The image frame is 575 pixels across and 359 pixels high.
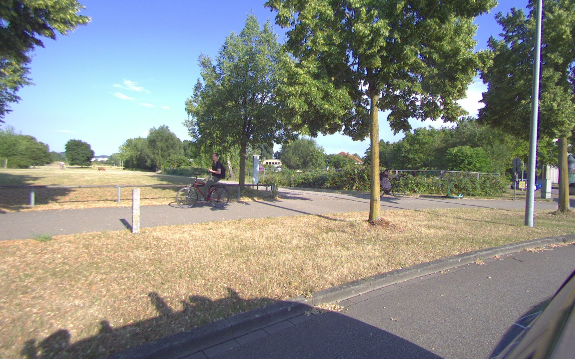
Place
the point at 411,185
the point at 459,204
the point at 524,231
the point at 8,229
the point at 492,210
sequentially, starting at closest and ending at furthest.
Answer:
1. the point at 8,229
2. the point at 524,231
3. the point at 492,210
4. the point at 459,204
5. the point at 411,185

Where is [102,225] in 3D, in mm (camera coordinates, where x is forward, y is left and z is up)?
(6860, 4184, -1103)

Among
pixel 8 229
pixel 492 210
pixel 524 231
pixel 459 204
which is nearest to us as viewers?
pixel 8 229

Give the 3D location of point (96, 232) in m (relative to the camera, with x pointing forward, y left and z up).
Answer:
(6.08, 3.83, -1.12)

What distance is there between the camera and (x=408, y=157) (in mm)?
59679

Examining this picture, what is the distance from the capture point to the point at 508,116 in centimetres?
1344

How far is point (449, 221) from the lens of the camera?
9.35 m

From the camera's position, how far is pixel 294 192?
1660 centimetres

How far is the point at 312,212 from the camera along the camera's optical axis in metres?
10.0

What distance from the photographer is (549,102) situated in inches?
397

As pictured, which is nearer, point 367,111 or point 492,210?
point 367,111

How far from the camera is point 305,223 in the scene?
8.15 m

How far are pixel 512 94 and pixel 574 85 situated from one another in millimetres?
2748

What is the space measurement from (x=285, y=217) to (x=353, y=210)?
309cm

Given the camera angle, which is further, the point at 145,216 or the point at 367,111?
the point at 367,111

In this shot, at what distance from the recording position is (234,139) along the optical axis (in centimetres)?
1499

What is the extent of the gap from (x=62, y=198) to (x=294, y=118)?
9367 mm

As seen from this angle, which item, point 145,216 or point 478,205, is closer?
point 145,216

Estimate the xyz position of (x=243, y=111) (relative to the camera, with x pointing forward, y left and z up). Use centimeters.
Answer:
(1276, 173, 267)

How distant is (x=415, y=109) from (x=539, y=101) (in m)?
4.84

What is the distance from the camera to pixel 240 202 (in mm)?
11605

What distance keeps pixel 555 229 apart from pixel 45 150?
9545 cm

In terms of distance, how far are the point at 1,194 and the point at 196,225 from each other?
8.60 meters
